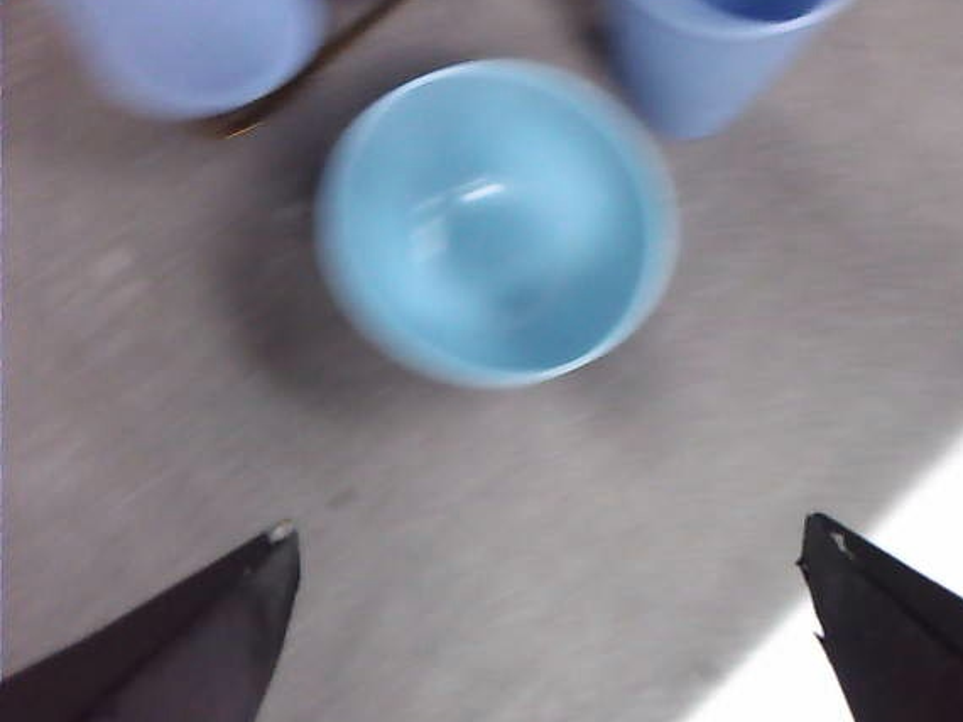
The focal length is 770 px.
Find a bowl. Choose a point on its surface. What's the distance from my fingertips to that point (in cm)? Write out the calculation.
Where the fingertips would meet: at (559, 542), depth ≈ 12.3 cm
Bowl: at (492, 224), depth ≈ 31.8 cm
Forward = object depth - fingertip depth = 31.8 - 12.3 = 19.5 cm
Right of the fingertips ≈ -2.6 cm
Down from the fingertips ≈ -8.5 cm
Distance = √(forward² + right² + down²) = √(19.5² + (-2.6)² + (-8.5)²) = 21.4 cm
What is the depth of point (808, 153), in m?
0.34
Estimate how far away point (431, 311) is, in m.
0.30
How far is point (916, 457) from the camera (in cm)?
32.1
